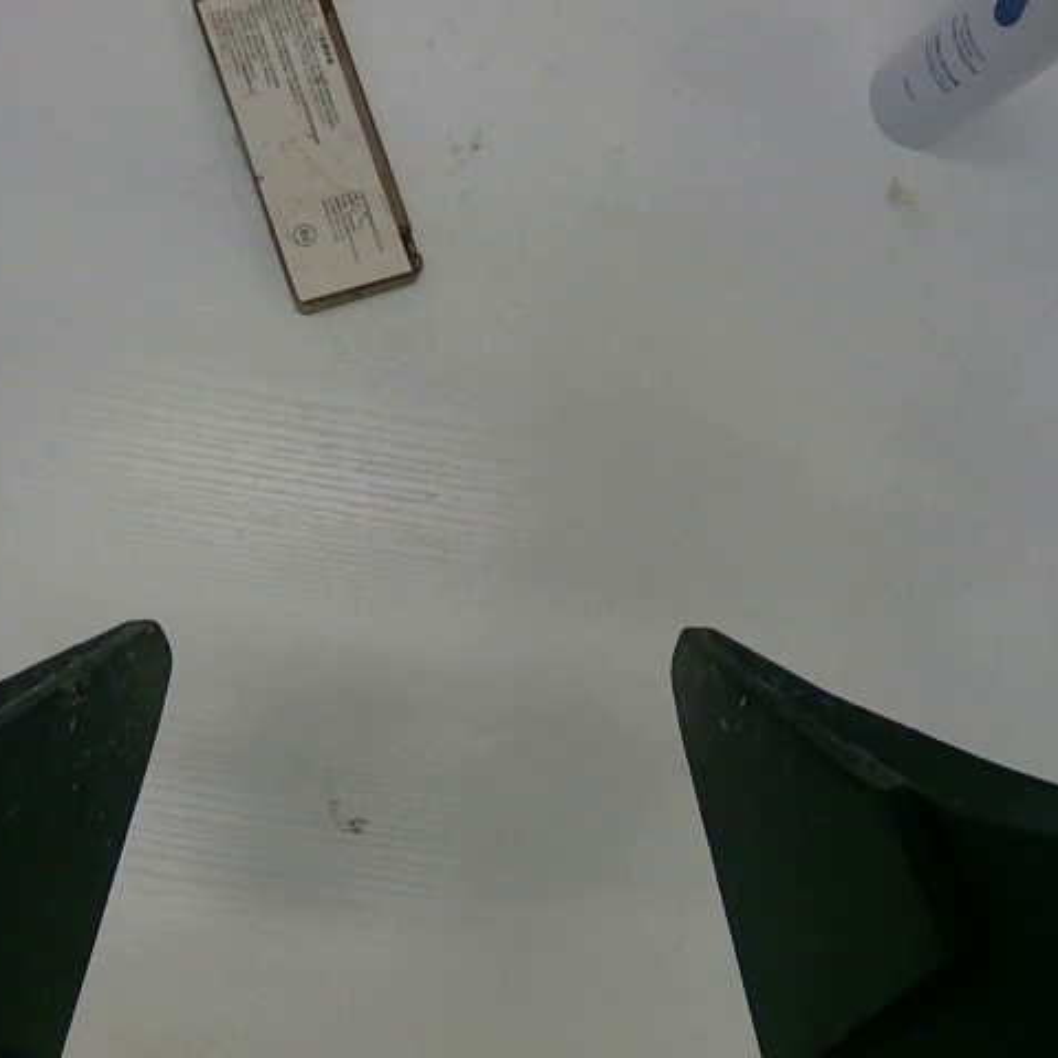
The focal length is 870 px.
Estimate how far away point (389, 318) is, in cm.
33.8
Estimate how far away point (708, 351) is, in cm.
35.9
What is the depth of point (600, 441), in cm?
34.9
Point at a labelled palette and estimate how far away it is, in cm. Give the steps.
Position in the image: (309, 144)
Endpoints: (247, 160), (370, 118)
Size in pixels = sqrt((370 - 247)^2 + (160 - 118)^2) = 130 px
True size: about 5.0 cm
Distance = focal length * true size / size in pixels = 870 * 5.0 / 130 = 33.5 cm
